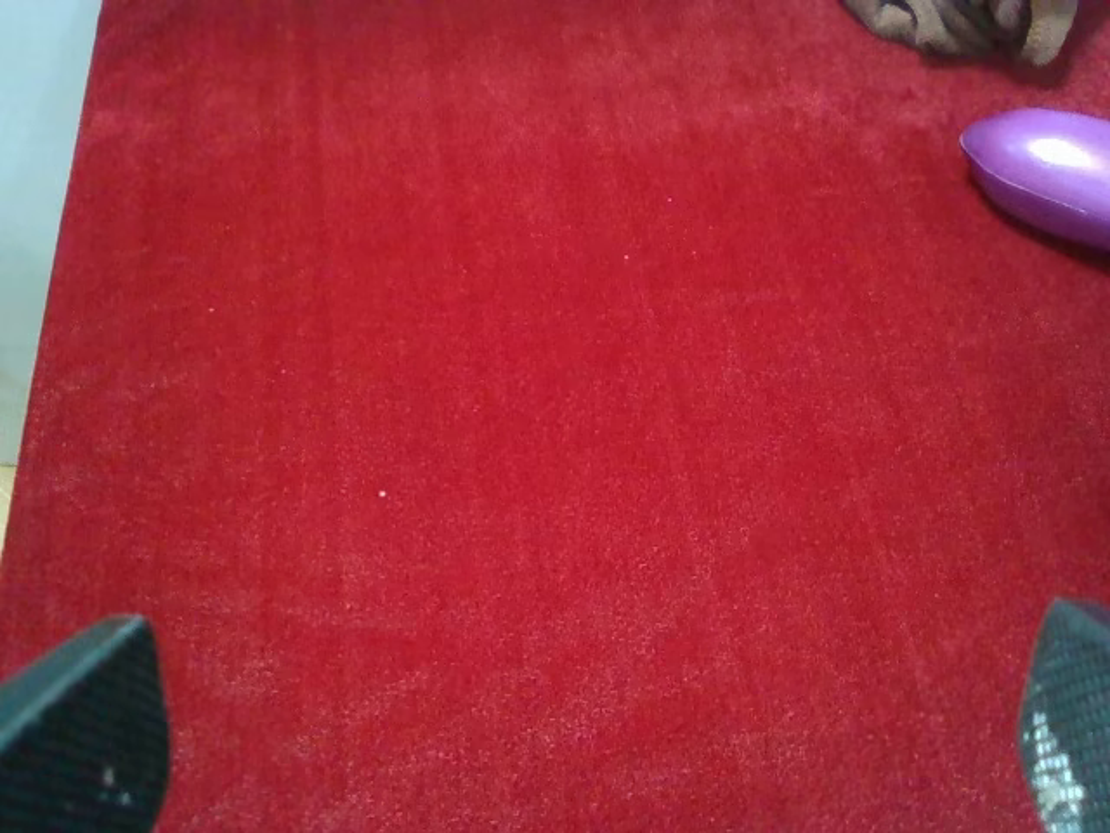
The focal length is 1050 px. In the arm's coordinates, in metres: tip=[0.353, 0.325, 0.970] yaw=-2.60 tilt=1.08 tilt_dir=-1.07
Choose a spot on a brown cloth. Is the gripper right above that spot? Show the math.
Brown cloth: at (1031, 30)
Going straight down, the gripper lands: below the image
Offset right in the image ≈ 0.213 m
Offset up in the image ≈ 0.366 m
Image right, in the arm's axes = (cos(yaw), sin(yaw)) = (cos(-2.60), sin(-2.60)) = (-0.857, -0.516)
Image up, in the arm's axes = (-sin(yaw), cos(yaw)) = (0.516, -0.857)
Move = offset right * image right + offset up * image up = 0.213 * (-0.857, -0.516) + 0.366 * (0.516, -0.857) = (0.006, -0.424) m
Goal = tip + move = (0.353, 0.325) + (0.006, -0.424) = (0.359, -0.099) m
Distance to move = sqrt(0.006^2 + (-0.424)^2) = 0.424 m
Lined up (within 0.02 m)? 0.424 >= 0.02, so no
